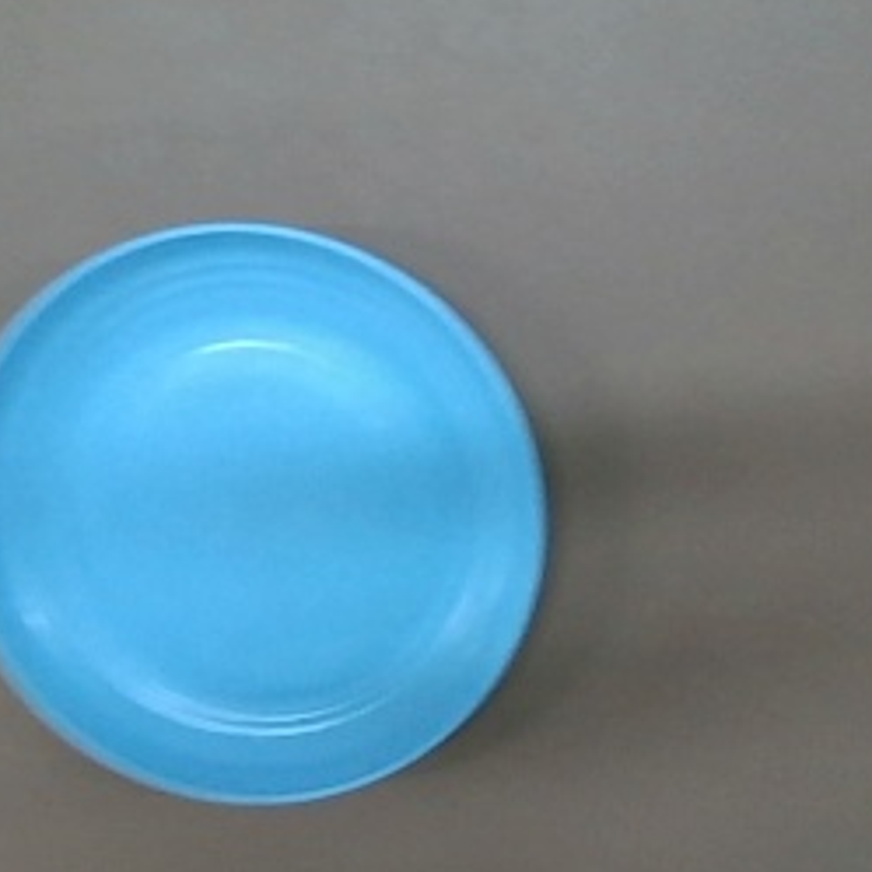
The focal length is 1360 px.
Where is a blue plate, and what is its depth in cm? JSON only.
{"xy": [250, 513], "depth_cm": 46.5}
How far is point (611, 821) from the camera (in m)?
0.491
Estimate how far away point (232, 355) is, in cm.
45.2
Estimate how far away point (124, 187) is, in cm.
44.6
